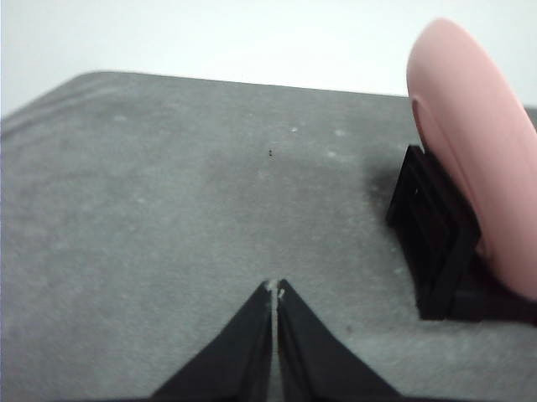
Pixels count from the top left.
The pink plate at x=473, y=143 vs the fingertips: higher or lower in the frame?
The pink plate at x=473, y=143 is higher in the frame.
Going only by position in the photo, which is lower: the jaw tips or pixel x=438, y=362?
In the photo, pixel x=438, y=362 appears lower than the jaw tips.
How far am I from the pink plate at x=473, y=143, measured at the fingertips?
Around 5 inches, I'd say.
